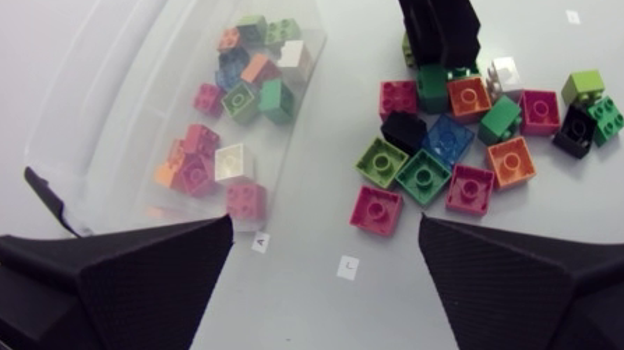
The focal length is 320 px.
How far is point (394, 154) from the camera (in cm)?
24.8
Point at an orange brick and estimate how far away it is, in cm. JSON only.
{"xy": [466, 89], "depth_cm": 23.7}
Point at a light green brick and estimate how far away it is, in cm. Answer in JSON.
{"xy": [277, 96], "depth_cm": 26.1}
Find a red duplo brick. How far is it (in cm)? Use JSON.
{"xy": [398, 101], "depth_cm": 25.7}
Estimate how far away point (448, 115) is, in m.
0.26
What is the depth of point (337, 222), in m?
0.26
